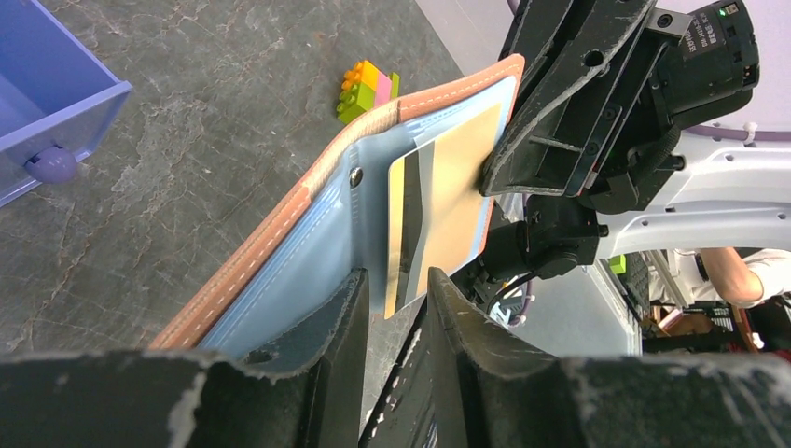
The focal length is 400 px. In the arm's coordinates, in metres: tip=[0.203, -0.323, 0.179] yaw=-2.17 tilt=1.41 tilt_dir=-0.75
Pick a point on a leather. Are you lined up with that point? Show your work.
Leather: pixel (204, 308)
Going straight down, the gripper lands at: (396, 275)
Gap right in the image ≈ -0.066 m
Gap up in the image ≈ -0.027 m
Image right, in the arm's axes = (cos(yaw), sin(yaw)) = (cos(-2.17), sin(-2.17)) = (-0.564, -0.826)
Image up, in the arm's axes = (-sin(yaw), cos(yaw)) = (0.826, -0.564)
Move = gap right × image right + gap up × image up = -0.066 × (-0.564, -0.826) + (-0.027) × (0.826, -0.564) = (0.015, 0.070) m
New position = tip + move = (0.203, -0.323) + (0.015, 0.070) = (0.218, -0.253) m
Distance to move = √(0.015² + 0.070²) = 0.072 m
Lined up (within 0.02 m)? 0.072 ≥ 0.02, so no
